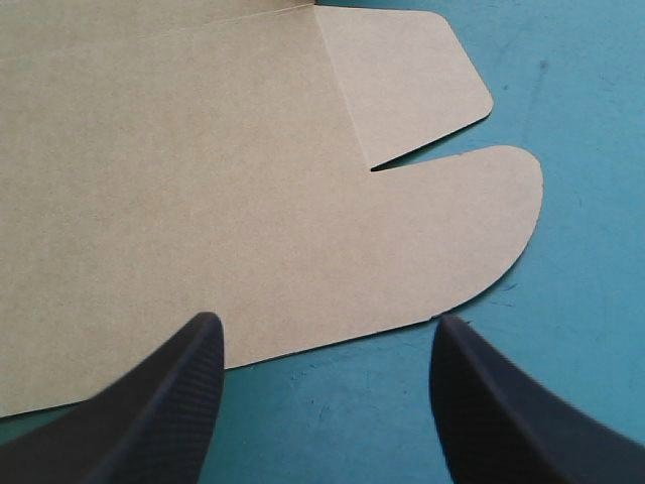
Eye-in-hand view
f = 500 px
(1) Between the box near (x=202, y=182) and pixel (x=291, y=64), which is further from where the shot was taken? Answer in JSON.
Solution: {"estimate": "pixel (x=291, y=64)"}
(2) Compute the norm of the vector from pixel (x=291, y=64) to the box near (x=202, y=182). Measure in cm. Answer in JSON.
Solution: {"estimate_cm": 12.2}
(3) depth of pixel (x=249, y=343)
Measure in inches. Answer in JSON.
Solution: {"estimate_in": 9.8}
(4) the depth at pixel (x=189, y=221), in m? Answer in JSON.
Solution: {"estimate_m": 0.294}
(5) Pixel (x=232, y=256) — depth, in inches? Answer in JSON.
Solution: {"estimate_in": 11.0}
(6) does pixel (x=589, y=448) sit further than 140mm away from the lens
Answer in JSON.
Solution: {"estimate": false}
